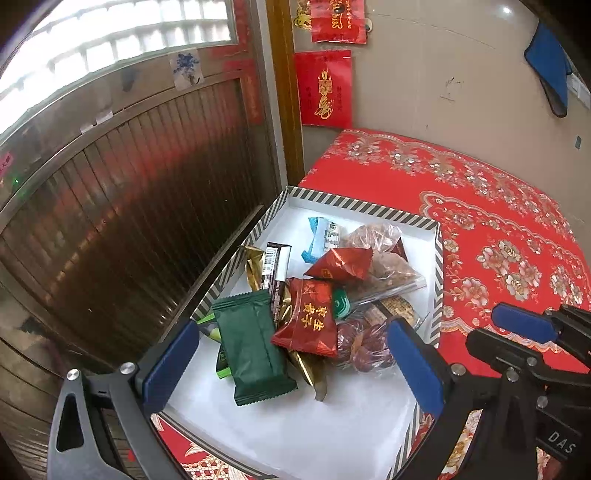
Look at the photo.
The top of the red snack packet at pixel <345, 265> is 6.8 cm above the tabletop.
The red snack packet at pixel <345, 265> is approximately 2.9 cm in width.
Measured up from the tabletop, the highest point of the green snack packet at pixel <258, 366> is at 4.4 cm.
